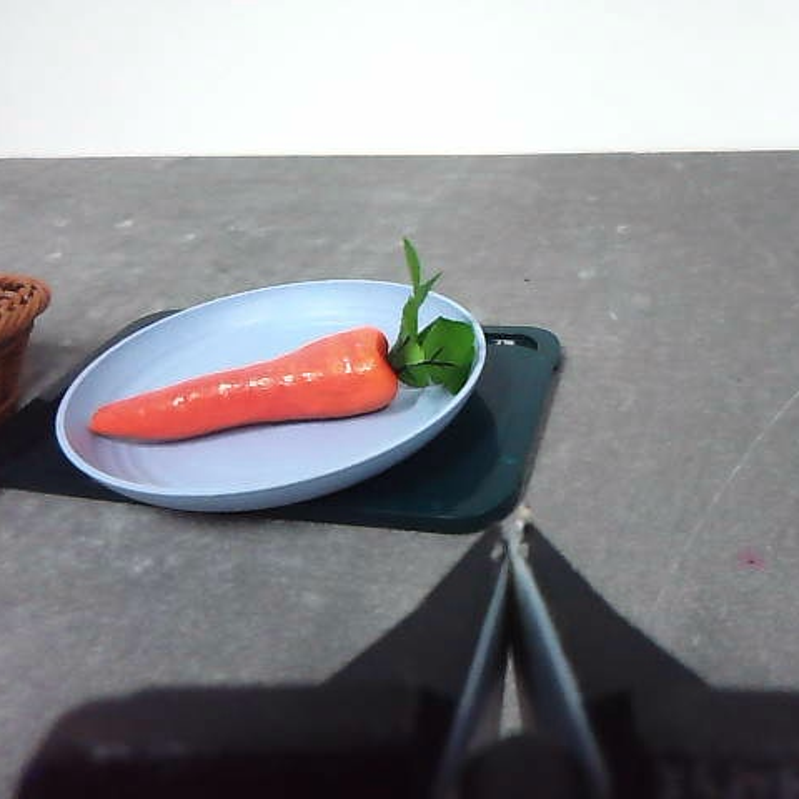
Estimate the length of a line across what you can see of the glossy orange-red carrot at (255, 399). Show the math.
Actual size ≈ 12.7 cm
Edges: (117, 437), (388, 363)
Apparent size = sqrt((388 - 117)^2 + (437 - 363)^2) = 281 px
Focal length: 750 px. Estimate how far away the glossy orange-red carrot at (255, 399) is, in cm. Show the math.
Depth = focal length * actual size / apparent size = 750 * 12.7 / 281 = 33.9 cm
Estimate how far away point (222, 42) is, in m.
0.738
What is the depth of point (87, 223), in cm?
65.0
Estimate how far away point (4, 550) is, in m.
0.315
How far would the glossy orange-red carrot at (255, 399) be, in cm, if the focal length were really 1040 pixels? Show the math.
Depth = focal length * actual size / apparent size = 1040 * 12.7 / 281 = 47.0 cm
